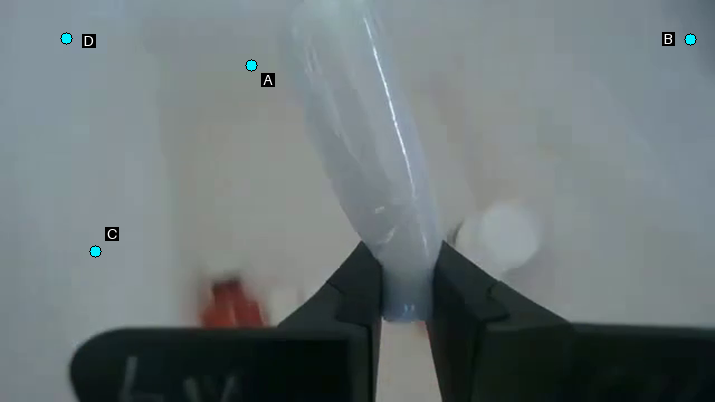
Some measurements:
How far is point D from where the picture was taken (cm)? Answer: Approximately 38.8 centimeters.
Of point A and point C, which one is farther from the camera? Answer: Point A.
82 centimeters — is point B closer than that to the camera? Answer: Yes.
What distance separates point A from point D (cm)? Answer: Approximately 19.9 centimeters.
